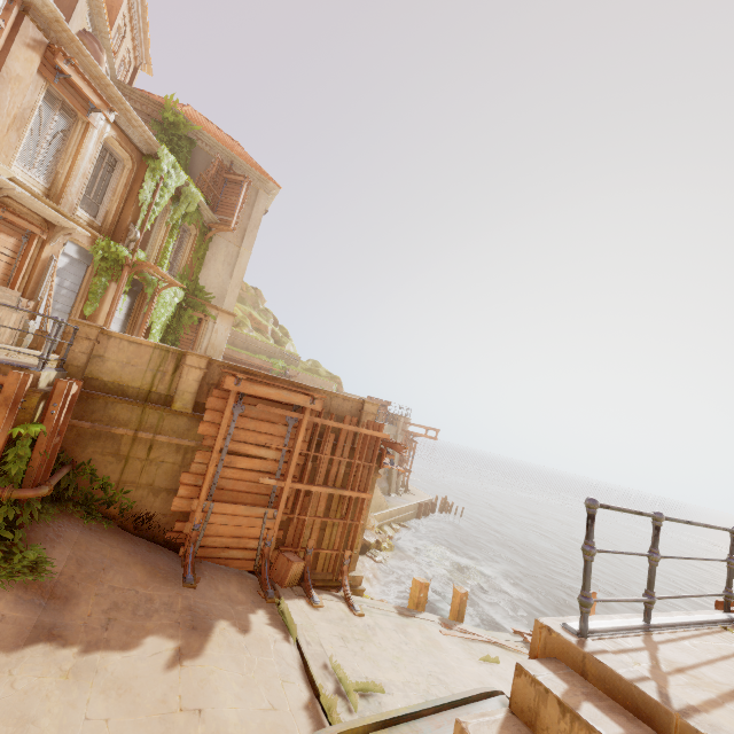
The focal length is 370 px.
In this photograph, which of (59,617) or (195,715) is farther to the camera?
(59,617)

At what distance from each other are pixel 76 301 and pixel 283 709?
1446 cm

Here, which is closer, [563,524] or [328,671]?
[328,671]

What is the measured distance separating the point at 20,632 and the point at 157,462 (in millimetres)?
3975

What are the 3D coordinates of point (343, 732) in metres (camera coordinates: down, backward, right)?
(4.06, -4.07, -0.26)

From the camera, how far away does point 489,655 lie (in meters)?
10.3

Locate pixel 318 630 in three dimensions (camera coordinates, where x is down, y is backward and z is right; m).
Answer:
(5.77, -8.05, -1.07)

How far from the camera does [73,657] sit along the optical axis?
5148 millimetres

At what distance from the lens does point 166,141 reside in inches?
719

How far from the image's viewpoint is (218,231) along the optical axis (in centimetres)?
2008

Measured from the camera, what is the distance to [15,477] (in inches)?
239

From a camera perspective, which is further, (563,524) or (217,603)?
(563,524)

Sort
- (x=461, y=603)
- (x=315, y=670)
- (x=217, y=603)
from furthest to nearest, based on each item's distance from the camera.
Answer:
(x=461, y=603), (x=217, y=603), (x=315, y=670)

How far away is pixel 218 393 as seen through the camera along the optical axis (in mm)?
9383

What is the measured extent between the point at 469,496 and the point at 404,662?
194 ft

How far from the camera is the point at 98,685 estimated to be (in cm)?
495

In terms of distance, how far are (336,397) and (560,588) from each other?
25991 millimetres

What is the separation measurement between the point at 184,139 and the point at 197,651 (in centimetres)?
2175

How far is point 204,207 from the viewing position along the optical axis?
18.8m

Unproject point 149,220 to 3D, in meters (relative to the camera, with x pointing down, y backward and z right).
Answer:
(-6.22, -15.61, -9.24)

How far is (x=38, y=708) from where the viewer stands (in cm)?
435

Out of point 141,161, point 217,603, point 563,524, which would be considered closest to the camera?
point 217,603

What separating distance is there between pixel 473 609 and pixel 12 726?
19.3 meters
